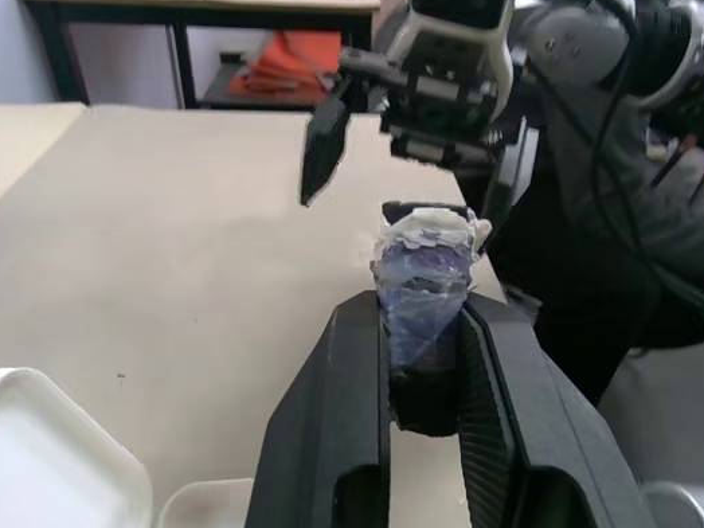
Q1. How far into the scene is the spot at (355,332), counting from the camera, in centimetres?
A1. 7.8 cm

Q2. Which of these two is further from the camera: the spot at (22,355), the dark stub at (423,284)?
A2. the spot at (22,355)

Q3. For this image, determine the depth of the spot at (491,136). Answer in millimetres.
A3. 270 mm

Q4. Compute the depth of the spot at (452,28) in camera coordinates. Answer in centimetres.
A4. 23.5 cm

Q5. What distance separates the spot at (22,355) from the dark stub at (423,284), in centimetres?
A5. 30.3 cm

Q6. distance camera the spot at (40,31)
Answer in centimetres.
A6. 114.1 cm

